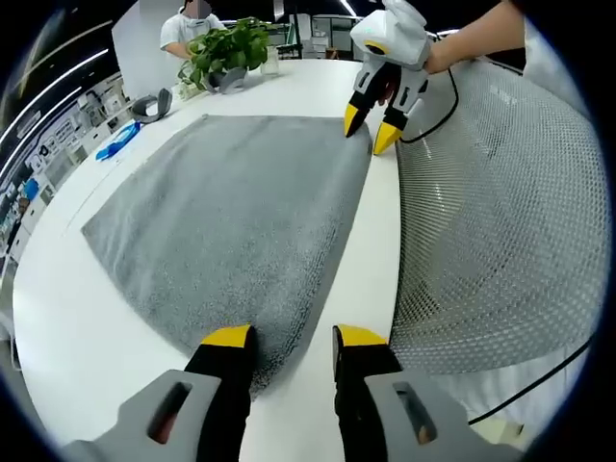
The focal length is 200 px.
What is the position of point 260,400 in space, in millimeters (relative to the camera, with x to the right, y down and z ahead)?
(-26, 104, 94)

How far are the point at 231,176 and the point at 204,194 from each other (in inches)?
1.51

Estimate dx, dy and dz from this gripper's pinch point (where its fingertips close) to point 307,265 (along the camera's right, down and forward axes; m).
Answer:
(0.007, -0.027, 0.027)

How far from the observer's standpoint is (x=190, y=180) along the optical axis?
0.227 m

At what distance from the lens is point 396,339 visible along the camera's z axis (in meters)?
0.114

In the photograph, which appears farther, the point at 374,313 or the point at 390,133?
the point at 390,133

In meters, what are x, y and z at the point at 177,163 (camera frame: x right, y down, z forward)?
(-0.192, -0.110, 0.261)

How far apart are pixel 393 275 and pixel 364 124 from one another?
262 mm

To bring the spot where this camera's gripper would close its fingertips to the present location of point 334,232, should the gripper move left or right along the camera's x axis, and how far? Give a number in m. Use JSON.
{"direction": "right", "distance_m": 0.030}

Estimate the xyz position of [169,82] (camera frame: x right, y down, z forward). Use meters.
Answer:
(-1.868, -2.151, 1.816)

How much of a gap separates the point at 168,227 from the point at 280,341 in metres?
0.159

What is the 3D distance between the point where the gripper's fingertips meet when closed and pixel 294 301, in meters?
0.011

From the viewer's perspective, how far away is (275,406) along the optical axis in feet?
0.300

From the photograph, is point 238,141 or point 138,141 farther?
point 138,141

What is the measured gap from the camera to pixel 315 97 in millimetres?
403

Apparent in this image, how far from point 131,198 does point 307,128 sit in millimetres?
293

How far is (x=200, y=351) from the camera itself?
0.076 m

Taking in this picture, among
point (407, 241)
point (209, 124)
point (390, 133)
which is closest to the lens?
point (407, 241)

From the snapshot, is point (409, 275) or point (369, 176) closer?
point (409, 275)

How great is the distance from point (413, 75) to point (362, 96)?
0.082m

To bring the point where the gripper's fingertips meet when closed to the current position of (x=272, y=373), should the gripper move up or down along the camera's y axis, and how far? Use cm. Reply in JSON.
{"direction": "down", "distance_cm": 3.6}

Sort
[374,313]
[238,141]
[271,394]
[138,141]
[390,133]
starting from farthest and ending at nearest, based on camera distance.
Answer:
[138,141] > [238,141] > [390,133] > [374,313] > [271,394]

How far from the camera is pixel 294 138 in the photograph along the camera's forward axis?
0.886 feet

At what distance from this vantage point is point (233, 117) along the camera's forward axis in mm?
352

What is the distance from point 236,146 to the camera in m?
0.267

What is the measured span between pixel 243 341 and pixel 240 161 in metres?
0.216

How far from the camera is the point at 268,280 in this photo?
14.4cm
